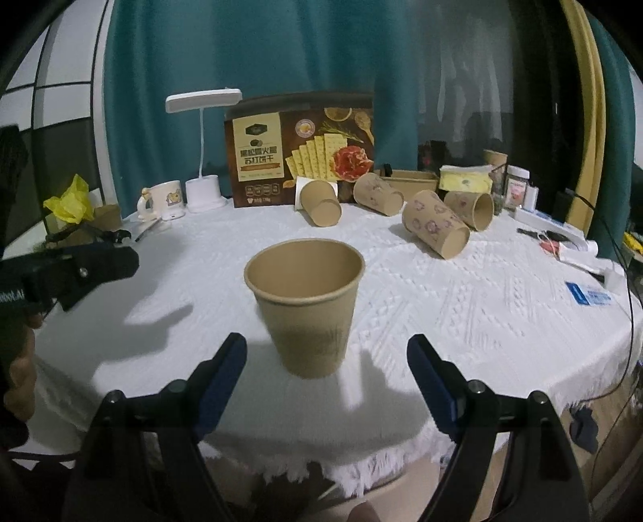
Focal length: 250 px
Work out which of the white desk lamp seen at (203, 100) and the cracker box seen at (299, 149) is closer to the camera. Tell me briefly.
That would be the white desk lamp.

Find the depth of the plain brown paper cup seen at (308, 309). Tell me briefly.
12.7 centimetres or so.

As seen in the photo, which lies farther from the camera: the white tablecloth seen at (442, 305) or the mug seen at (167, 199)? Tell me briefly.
The mug lies farther out.

